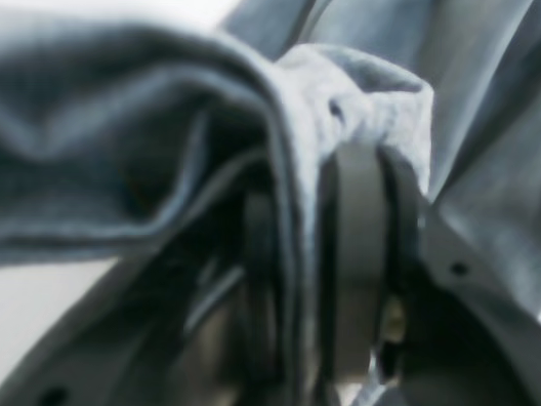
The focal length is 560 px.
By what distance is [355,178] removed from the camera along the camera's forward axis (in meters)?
0.09

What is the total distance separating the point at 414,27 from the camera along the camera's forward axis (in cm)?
20.1

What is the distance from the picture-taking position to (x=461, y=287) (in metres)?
0.08

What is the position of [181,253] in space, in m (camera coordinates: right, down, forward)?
(-0.014, 0.008, 0.092)

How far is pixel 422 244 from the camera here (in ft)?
0.28

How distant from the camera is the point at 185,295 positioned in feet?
0.27

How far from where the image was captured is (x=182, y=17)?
21.4 cm

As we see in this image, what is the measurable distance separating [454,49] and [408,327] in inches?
5.06

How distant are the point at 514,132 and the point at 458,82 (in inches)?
1.10

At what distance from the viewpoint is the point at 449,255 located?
0.279ft

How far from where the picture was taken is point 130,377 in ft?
0.22

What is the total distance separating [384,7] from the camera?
20.2 cm

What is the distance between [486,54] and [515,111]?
25 millimetres

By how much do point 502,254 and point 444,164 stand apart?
0.04 metres

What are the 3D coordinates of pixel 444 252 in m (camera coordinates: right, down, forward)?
(0.027, 0.008, 0.086)

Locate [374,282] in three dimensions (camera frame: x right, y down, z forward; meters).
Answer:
(0.017, 0.013, 0.089)

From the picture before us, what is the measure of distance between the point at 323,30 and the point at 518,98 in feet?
0.25

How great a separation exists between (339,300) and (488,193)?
11.8 cm
